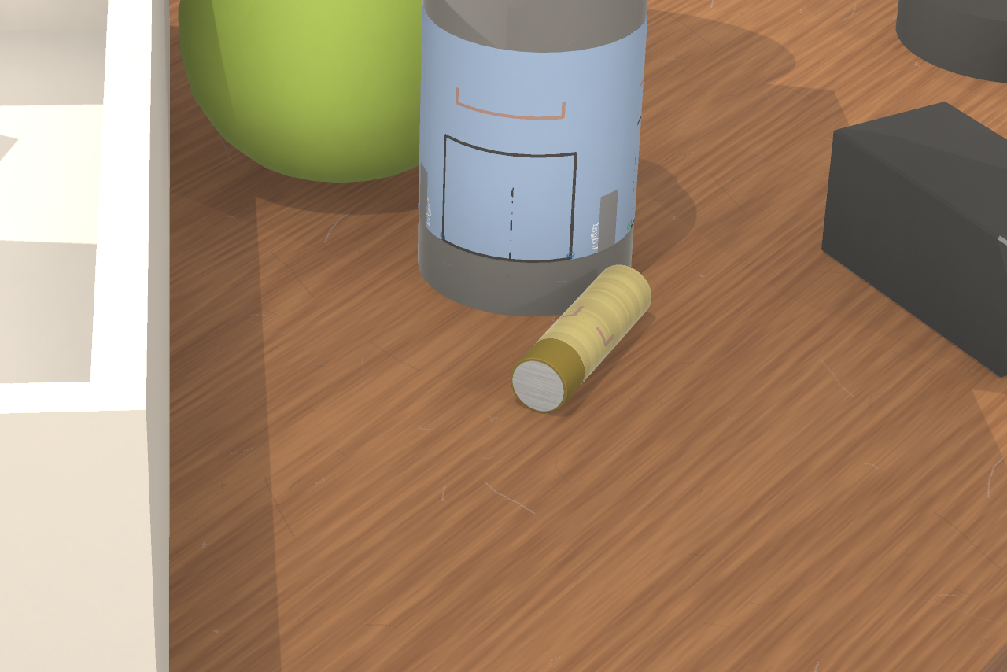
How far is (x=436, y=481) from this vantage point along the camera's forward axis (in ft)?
2.024

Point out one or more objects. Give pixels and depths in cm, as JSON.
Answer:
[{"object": "battery", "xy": [580, 339], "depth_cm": 64.6}]

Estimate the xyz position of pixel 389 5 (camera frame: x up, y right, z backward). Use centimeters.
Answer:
(8.2, -2.8, -69.0)

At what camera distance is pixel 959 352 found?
2.206 ft

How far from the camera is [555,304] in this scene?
680 millimetres

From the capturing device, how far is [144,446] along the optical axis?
419mm

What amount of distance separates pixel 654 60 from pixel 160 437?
1.061 ft

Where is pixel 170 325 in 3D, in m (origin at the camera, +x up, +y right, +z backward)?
(0.003, -0.080, -0.671)

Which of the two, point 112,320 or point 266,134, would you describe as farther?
point 266,134

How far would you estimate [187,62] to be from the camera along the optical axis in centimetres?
71.5

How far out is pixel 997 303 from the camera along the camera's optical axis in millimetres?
656

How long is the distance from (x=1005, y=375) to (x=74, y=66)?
0.925 feet

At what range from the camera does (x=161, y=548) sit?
1.670 ft

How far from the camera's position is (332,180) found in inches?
28.34

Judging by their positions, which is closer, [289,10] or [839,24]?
[289,10]

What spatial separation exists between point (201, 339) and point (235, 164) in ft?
0.297

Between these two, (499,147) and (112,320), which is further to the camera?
(499,147)

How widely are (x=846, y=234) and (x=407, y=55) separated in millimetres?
118
